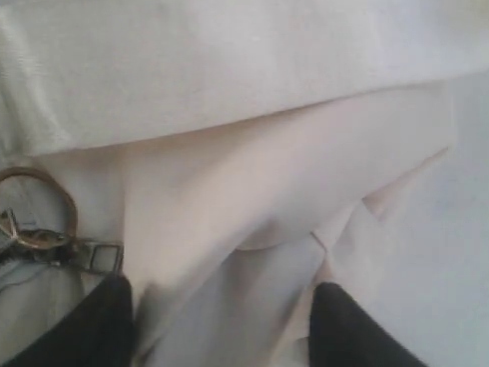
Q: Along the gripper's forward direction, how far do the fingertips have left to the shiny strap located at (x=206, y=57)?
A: Approximately 17 mm.
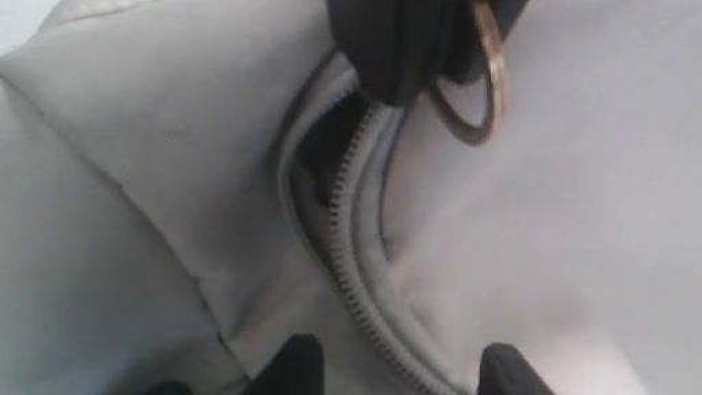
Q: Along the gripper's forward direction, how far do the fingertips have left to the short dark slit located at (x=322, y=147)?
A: Approximately 28 mm.
